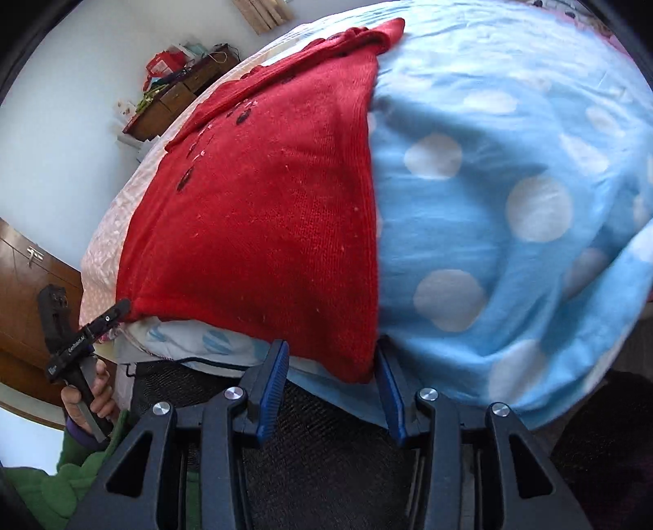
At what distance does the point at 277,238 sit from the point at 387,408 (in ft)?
0.31

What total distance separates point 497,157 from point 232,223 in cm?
14.9

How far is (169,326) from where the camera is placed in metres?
0.19

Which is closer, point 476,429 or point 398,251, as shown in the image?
point 476,429

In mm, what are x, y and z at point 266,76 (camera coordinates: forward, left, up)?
(249, 84, 278)

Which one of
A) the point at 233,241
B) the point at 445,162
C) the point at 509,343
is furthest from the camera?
the point at 233,241

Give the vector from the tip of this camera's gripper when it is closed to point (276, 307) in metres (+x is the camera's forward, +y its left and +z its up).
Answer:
(0.001, 0.029, 0.023)

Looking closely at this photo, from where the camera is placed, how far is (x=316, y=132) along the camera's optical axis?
0.435 ft

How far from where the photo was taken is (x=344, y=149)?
0.404 ft

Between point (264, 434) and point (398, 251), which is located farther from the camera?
point (398, 251)

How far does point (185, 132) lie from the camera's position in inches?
12.43

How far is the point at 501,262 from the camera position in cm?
8.8

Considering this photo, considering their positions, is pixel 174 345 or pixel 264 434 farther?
pixel 174 345

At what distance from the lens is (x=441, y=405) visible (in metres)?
0.07

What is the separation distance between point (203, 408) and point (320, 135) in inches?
5.87

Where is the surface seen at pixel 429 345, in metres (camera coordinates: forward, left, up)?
(0.099, -0.043, -0.027)

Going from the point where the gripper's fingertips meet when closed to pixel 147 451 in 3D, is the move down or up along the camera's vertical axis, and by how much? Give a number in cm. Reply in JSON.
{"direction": "down", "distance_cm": 1.8}

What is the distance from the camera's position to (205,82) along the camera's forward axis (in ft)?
4.74

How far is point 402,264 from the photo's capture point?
10.5 centimetres

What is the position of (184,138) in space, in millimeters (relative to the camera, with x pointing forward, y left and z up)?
(321, 242, 240)

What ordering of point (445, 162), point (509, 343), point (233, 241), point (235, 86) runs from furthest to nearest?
1. point (235, 86)
2. point (233, 241)
3. point (445, 162)
4. point (509, 343)

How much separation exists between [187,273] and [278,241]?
0.07 metres

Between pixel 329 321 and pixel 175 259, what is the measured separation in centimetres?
12.4

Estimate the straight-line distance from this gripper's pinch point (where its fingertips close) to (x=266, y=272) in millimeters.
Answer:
53

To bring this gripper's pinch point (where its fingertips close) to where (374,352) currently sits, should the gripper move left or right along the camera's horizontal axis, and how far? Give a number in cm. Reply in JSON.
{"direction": "right", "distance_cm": 1.9}

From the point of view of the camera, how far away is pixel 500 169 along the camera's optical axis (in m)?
0.09

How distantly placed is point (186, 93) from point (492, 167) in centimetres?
220.2
